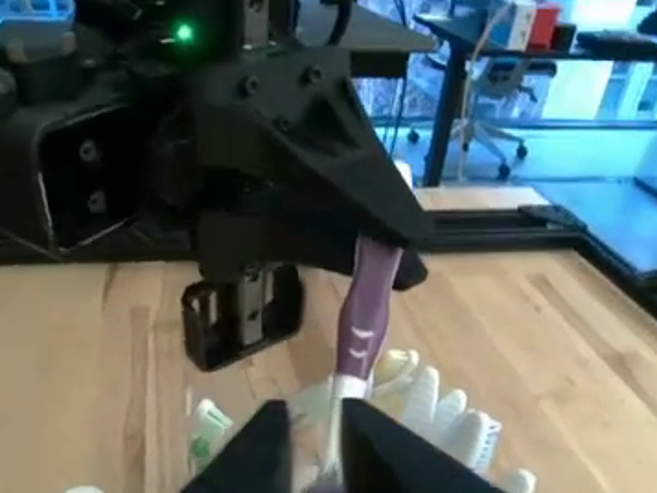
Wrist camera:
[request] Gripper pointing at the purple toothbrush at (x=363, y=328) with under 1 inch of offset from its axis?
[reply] Yes.
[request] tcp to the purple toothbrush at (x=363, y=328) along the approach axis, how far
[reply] Roughly 49 millimeters.
